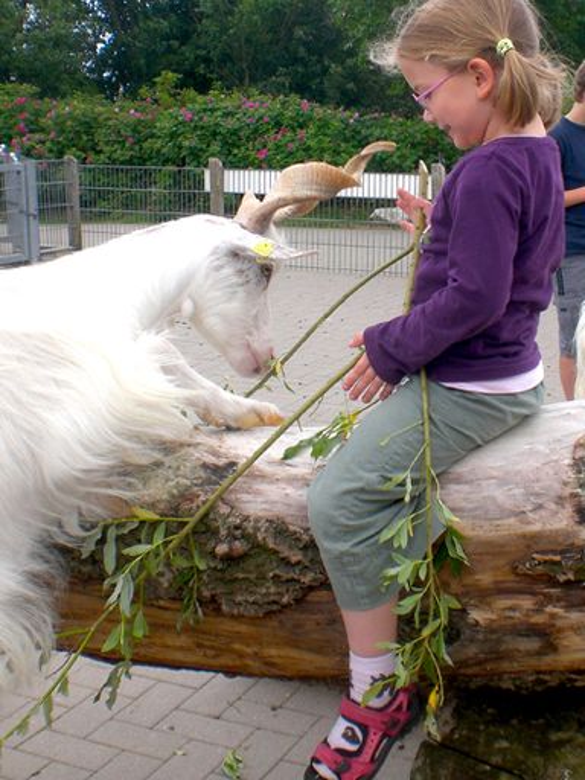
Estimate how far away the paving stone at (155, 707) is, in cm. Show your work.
Opposite edges: (118, 717), (192, 690)
Physical size ~ 28.7 cm
Apparent size = sqrt((192 - 118)**2 + (717 - 690)**2) = 79 px
Focal length ~ 1080 px
Distance = focal length * physical size / apparent size = 1080 * 28.7 / 79 = 392.4 cm
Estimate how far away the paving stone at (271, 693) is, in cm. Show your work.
Opposite edges: (242, 698), (300, 683)
Physical size ~ 22.3 cm
Apparent size = sqrt((300 - 242)**2 + (698 - 683)**2) = 60 px
Distance = focal length * physical size / apparent size = 1080 * 22.3 / 60 = 401.4 cm
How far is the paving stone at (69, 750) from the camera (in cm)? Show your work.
Opposite edges: (20, 747), (117, 753)
Physical size ~ 32.7 cm
Apparent size = sqrt((117 - 20)**2 + (753 - 747)**2) = 97 px
Distance = focal length * physical size / apparent size = 1080 * 32.7 / 97 = 364.1 cm
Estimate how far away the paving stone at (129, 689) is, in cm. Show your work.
Opposite edges: (72, 670), (154, 684)
Physical size ~ 31.7 cm
Apparent size = sqrt((154 - 72)**2 + (684 - 670)**2) = 83 px
Distance = focal length * physical size / apparent size = 1080 * 31.7 / 83 = 412.5 cm
